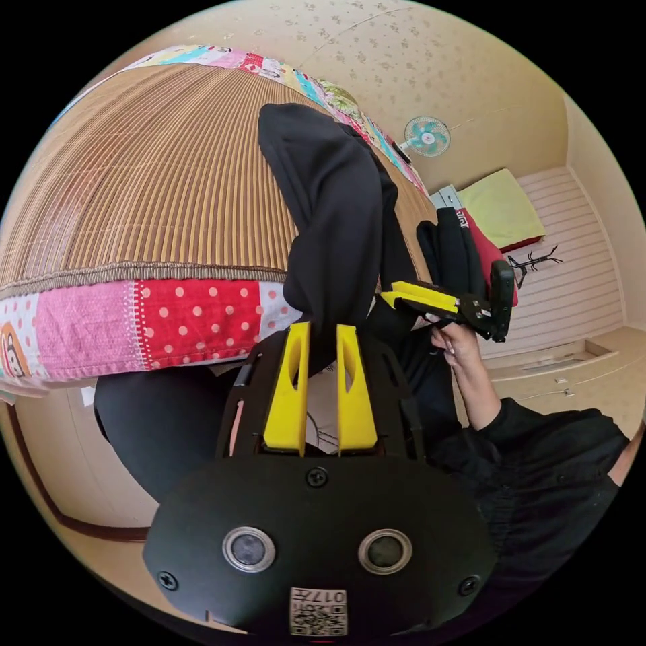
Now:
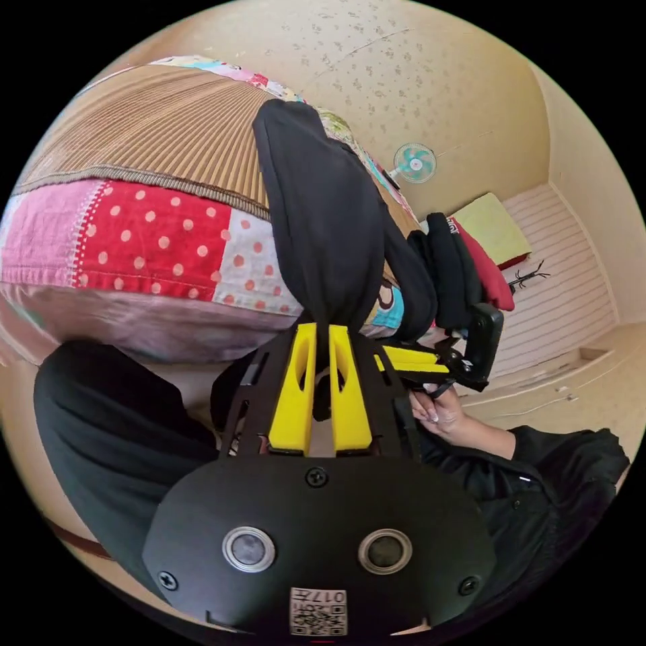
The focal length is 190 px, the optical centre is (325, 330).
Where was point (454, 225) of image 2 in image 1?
[464, 218]
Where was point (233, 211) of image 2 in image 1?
[261, 284]
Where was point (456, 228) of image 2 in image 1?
[466, 221]
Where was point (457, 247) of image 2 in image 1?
[464, 242]
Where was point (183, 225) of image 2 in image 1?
[226, 311]
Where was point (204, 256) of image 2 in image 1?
[247, 329]
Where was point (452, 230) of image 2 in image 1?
[461, 224]
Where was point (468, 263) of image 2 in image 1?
[474, 259]
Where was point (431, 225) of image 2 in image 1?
[440, 219]
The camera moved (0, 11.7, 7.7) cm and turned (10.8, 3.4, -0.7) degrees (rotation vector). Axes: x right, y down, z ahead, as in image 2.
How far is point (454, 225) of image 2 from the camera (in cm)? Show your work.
Same point in image 1: (464, 218)
Lens distortion: too large to triangulate
Depth by eye ≈ 68.0 cm
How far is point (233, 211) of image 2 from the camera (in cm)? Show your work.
Same point in image 1: (261, 284)
Lens distortion: too large to triangulate
Depth by eye ≈ 17.4 cm
